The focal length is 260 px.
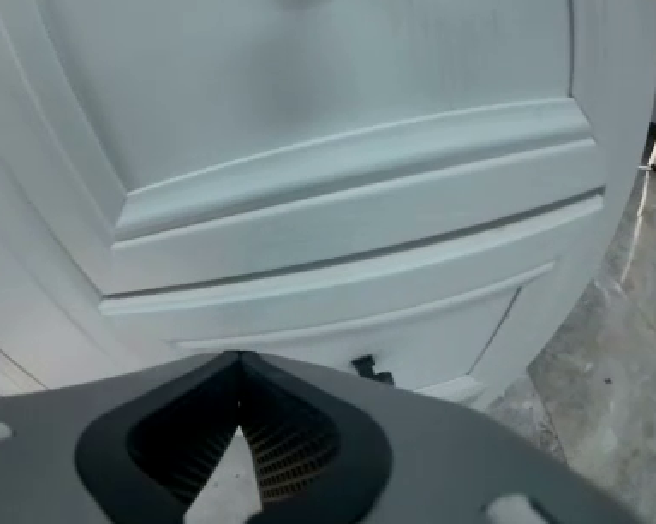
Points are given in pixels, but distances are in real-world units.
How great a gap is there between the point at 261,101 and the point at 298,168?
0.030 meters

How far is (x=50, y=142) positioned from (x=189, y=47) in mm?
77

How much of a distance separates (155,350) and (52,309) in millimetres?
91

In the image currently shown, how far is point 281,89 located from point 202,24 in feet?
0.124

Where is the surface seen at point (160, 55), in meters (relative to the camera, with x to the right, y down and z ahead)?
(-0.056, -0.075, 0.061)

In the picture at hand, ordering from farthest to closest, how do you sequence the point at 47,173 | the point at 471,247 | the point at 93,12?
the point at 471,247
the point at 47,173
the point at 93,12

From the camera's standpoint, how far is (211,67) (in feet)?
0.231

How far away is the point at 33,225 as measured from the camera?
3.28 inches

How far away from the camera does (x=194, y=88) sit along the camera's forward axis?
7.3 cm

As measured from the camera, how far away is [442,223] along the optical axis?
0.128m

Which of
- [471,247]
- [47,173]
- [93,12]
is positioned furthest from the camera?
[471,247]

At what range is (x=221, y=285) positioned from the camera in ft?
0.435

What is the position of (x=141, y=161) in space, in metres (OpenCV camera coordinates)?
(-0.077, -0.042, 0.084)

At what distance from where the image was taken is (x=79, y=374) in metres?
0.188

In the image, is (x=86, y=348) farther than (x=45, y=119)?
Yes

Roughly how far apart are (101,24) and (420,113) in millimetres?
131

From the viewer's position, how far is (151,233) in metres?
0.103

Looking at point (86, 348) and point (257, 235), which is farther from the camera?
point (86, 348)

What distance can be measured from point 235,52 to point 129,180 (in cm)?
7.2

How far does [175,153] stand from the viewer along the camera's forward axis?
87 millimetres

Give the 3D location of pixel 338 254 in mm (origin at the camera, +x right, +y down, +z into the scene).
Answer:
(5, -4, 128)

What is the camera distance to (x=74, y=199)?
82 mm

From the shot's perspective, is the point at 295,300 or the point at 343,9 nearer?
the point at 343,9
